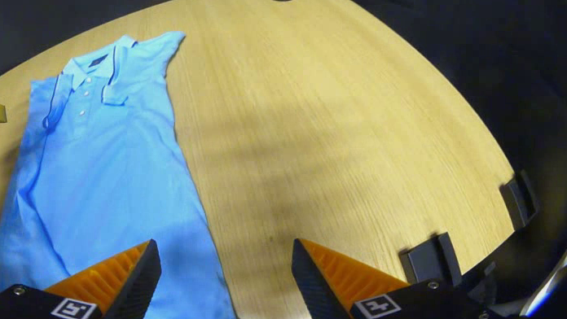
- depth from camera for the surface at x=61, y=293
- Maybe 64 mm.
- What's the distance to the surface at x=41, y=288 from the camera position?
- Looks like 162 mm.
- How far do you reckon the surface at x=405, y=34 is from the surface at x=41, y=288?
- I'd say 960 mm.
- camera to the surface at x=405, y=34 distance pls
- Close to 617 mm.
